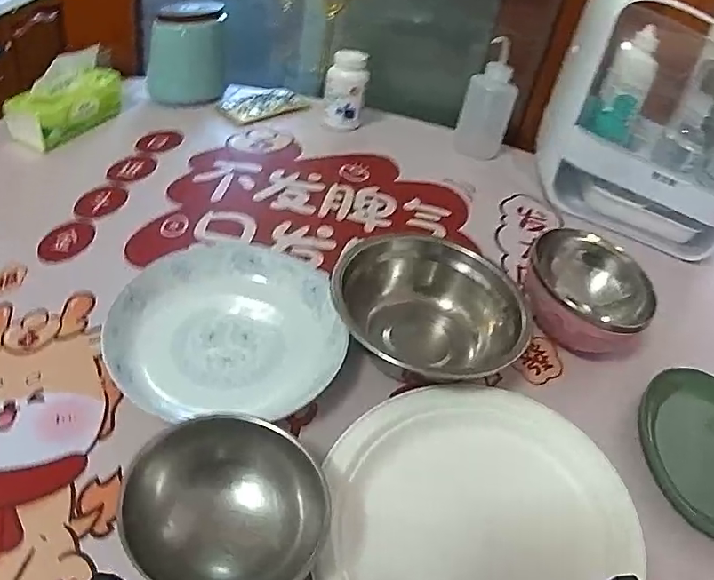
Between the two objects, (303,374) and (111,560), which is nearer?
(111,560)

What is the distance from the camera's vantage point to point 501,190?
64.3 cm

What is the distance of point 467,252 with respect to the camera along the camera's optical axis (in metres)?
0.45

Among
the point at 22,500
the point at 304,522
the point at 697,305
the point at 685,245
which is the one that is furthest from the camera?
the point at 685,245

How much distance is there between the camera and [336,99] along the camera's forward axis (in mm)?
660

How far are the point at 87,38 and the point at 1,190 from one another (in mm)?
386

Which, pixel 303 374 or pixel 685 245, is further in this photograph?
pixel 685 245

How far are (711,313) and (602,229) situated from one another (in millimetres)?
167

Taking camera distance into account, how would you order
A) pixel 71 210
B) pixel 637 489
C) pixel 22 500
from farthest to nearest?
1. pixel 71 210
2. pixel 637 489
3. pixel 22 500

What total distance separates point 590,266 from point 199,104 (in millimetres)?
540

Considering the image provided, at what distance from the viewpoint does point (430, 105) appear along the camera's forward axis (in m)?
0.78

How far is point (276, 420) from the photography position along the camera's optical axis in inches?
13.19

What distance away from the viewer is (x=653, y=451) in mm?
369

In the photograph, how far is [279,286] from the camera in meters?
0.43

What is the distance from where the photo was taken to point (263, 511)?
27.4 centimetres

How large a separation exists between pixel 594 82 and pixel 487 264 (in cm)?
28.5

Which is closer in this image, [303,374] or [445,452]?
[445,452]

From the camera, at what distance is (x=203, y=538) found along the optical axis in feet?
0.85

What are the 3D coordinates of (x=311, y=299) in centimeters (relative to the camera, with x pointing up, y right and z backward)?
(-0.7, -3.5, -42.3)

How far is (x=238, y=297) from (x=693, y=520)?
398mm

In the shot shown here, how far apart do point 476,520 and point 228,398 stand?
0.18m

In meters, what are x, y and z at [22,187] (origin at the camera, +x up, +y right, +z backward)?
(0.138, -0.371, -0.533)

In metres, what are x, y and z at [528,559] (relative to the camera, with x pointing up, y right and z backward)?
(-0.167, 0.112, -0.306)
